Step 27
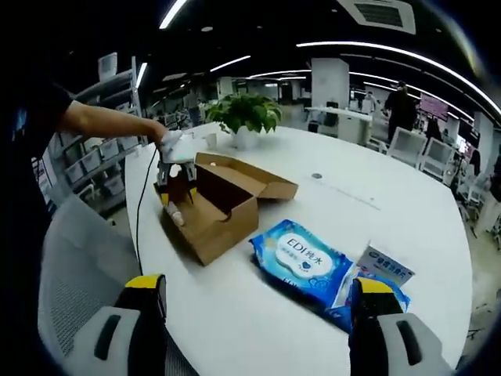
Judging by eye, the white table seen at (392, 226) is 33.4 centimeters from the camera.
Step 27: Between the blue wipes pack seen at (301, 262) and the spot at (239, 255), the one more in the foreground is the blue wipes pack seen at (301, 262).
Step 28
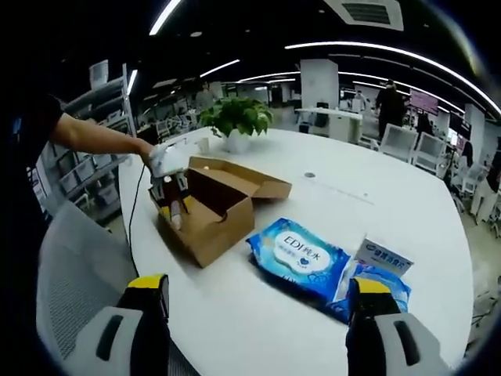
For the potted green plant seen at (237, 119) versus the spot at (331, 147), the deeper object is the spot at (331, 147).
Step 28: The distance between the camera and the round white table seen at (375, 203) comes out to 40.8 centimeters.
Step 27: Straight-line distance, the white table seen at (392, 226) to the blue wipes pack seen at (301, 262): 29.6 centimeters.
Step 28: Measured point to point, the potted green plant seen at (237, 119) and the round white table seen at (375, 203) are 66.4 centimeters apart.
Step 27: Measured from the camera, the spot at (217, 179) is 41.7 centimeters away.
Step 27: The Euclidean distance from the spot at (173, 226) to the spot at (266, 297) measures 30.0 centimeters.
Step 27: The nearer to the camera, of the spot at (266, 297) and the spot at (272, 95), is the spot at (266, 297).
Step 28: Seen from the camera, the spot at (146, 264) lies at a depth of 30.2 centimeters.
